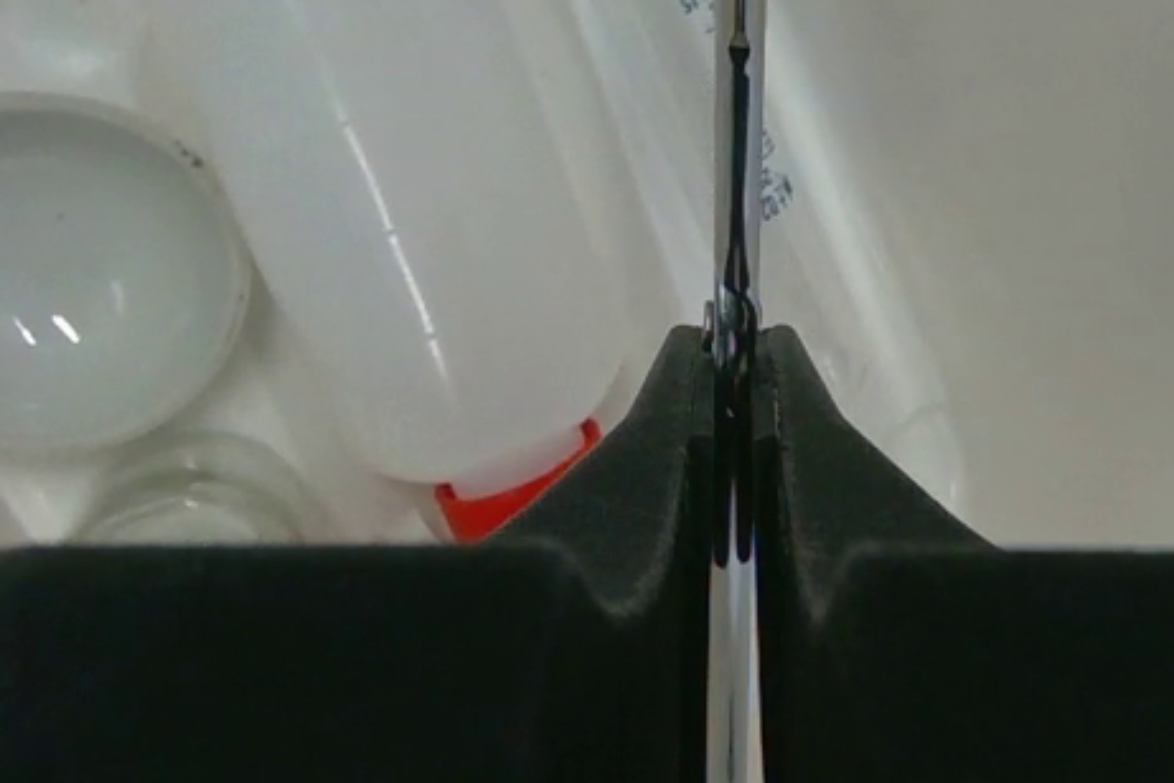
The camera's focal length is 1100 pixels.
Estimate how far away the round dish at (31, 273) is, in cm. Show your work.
Real size ~ 6.6 cm
Edges: (38, 92), (38, 461)
Size in the image = 461 - 92 = 369 px
Distance = focal length * real size / size in the image = 1100 * 6.6 / 369 = 19.7 cm
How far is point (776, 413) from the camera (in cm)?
10.6
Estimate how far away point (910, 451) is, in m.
0.29
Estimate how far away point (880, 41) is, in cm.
22.4
